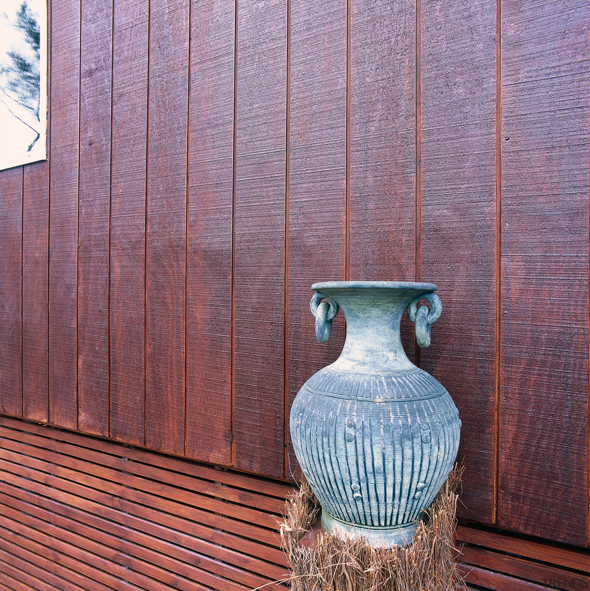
farther of the vase neck and the vertical wood plank at pixel x=35, y=290: The vertical wood plank.
lens-to-ring handle on vase at pixel x=424, y=317 distance: 109cm.
depth of the vase base: 105cm.
camera-to-vase rim distance: 104cm.
larger camera distance the surface at x=134, y=490 or the grey ceramic vase at pixel x=375, y=414: The surface at x=134, y=490.
the surface at x=549, y=24 distance from lens: 115cm.
farther target (the surface at x=277, y=365, the surface at x=489, y=33): The surface at x=277, y=365.
